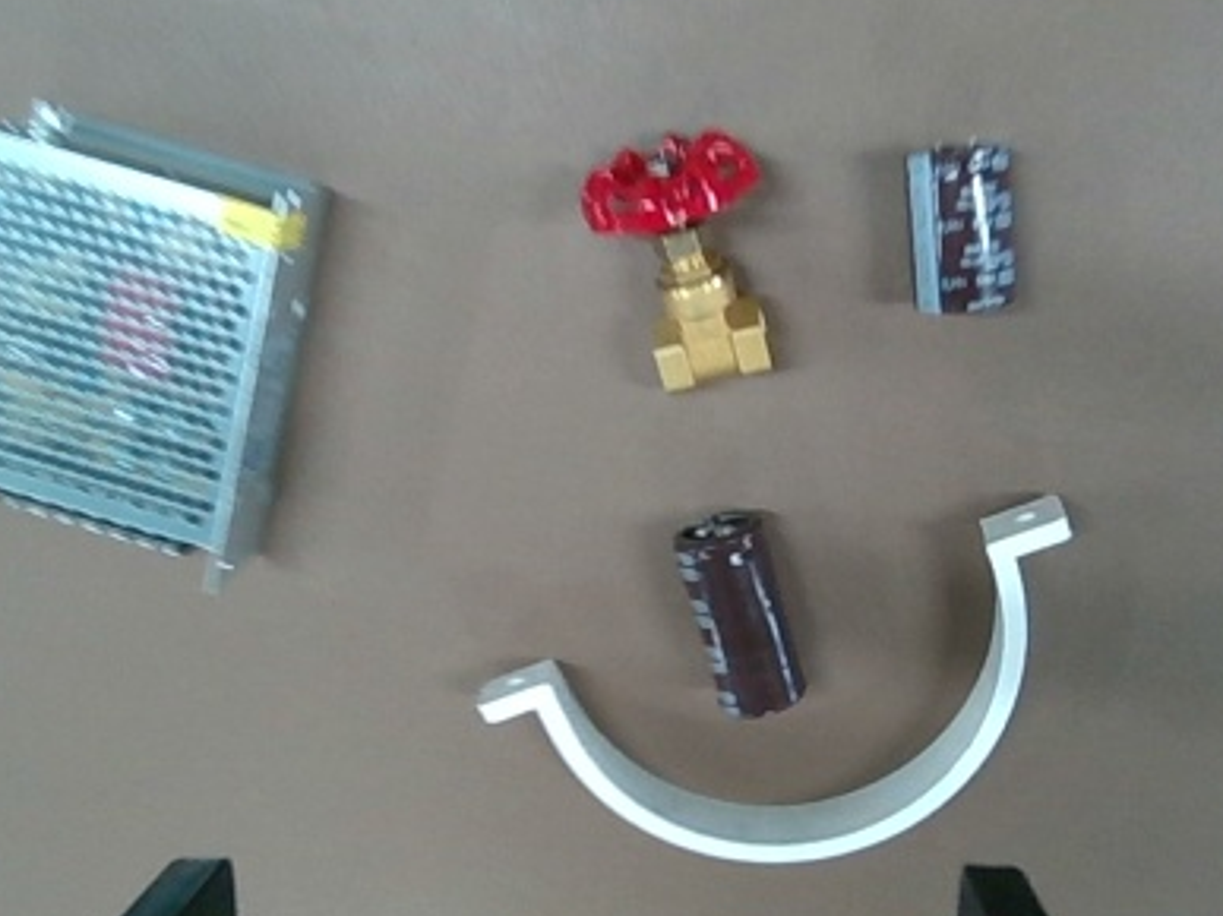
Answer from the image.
* **the dark brown electrolytic capacitor at pixel (722, 551) est. width:** 0.027 meters
* **max dimension of the dark brown electrolytic capacitor at pixel (722, 551):** 0.065 meters
* **distance between the dark brown electrolytic capacitor at pixel (722, 551) and the red-handled brass valve at pixel (652, 194):** 0.113 meters
